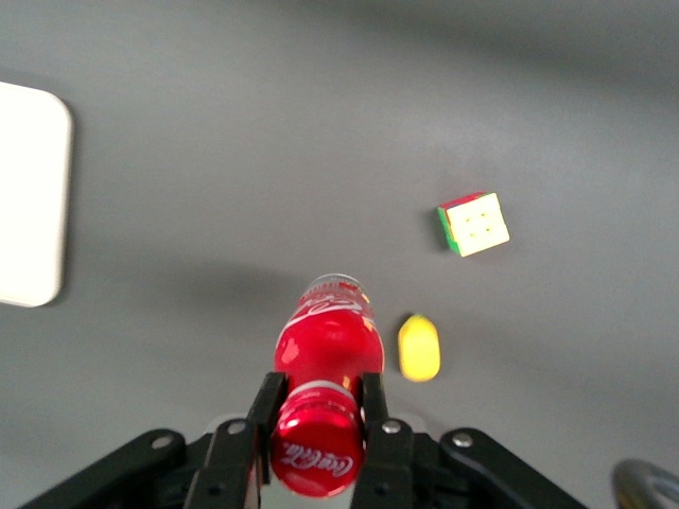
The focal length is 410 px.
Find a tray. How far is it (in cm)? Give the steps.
Position in the image: (31, 203)
Edge pixels: (37, 89), (37, 306)
Apparent size = 306 - 89 = 217 px
Physical size ~ 26.5 cm
Distance from the camera = focal length * physical size / apparent size = 410 * 26.5 / 217 = 50.1 cm
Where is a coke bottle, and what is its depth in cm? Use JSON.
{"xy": [327, 339], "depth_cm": 16.0}
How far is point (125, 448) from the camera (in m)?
0.101
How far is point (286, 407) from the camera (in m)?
0.120
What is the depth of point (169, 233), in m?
0.503
